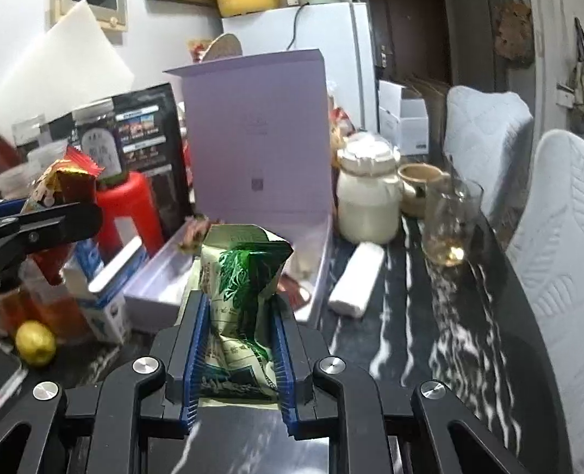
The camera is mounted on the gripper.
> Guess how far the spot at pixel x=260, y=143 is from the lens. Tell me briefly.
The camera is 18.7 inches from the spot at pixel x=260, y=143.
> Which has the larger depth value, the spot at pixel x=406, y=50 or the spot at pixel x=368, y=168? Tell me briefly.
I'd go with the spot at pixel x=406, y=50.
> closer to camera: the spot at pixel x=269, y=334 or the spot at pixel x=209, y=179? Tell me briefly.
It's the spot at pixel x=269, y=334.
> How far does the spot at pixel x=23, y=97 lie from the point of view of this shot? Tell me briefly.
Somewhere near 15.1 inches.
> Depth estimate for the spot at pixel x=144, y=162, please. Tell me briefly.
It's about 19.3 inches away.
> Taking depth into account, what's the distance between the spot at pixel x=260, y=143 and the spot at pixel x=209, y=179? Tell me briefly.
About 4.1 inches apart.
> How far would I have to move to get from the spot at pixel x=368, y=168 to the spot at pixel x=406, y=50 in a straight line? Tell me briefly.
Looks like 146.3 inches.
